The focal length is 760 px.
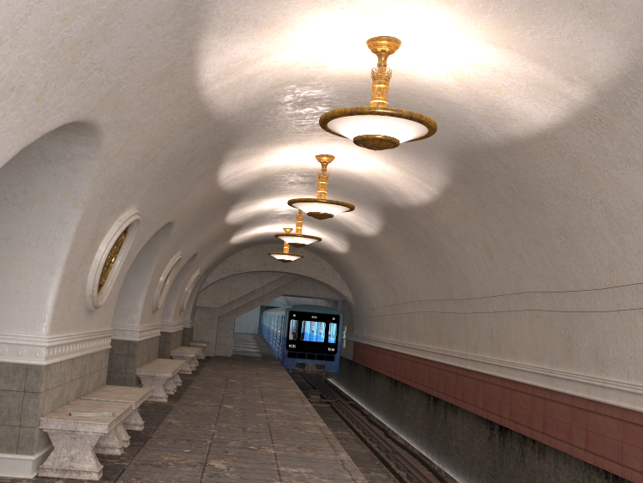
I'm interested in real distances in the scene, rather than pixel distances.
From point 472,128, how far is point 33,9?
5.49 meters

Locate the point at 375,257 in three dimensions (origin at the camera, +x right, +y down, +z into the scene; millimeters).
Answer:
(1297, 394, 18545)

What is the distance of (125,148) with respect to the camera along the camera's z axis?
6.54 metres

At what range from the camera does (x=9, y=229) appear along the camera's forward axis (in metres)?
6.61

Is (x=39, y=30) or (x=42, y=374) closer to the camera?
(x=39, y=30)

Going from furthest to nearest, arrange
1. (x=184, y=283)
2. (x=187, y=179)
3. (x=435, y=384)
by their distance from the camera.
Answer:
1. (x=184, y=283)
2. (x=435, y=384)
3. (x=187, y=179)

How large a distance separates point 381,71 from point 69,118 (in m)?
2.77

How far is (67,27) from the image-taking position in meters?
3.98

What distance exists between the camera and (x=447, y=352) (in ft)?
46.8

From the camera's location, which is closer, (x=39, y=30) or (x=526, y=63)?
(x=39, y=30)

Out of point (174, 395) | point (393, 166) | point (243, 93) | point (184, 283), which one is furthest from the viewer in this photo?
point (184, 283)

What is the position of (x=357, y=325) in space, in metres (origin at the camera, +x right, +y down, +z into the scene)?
(1.20, 2.83, 25.80)

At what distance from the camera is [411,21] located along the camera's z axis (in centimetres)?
611

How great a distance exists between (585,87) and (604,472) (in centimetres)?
433

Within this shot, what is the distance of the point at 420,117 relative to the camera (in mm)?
6126

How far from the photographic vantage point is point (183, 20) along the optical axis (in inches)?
197

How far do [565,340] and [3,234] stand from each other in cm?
637

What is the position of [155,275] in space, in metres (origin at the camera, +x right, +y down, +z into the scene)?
(-2.87, 0.59, 13.04)

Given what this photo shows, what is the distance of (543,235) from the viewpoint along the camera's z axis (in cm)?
893

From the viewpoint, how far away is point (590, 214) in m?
7.65

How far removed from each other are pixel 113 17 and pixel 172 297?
14744 millimetres

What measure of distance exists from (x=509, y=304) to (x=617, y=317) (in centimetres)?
306

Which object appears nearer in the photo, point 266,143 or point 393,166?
point 266,143
